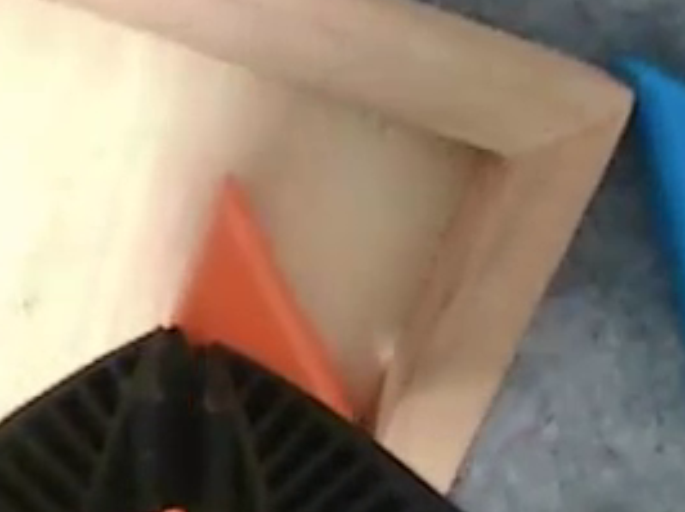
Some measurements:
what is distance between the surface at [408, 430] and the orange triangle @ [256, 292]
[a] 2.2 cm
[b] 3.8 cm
[a]
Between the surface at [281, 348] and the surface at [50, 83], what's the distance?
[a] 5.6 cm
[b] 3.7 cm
[b]
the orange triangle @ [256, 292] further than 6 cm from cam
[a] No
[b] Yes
[b]
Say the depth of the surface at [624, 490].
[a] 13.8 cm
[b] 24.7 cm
[a]
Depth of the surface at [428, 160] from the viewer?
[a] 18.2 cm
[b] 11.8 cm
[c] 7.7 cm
[b]
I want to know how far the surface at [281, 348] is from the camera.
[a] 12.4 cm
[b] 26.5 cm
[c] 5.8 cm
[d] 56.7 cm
[a]
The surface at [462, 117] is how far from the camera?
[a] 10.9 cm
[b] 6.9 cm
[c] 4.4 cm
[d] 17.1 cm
[a]
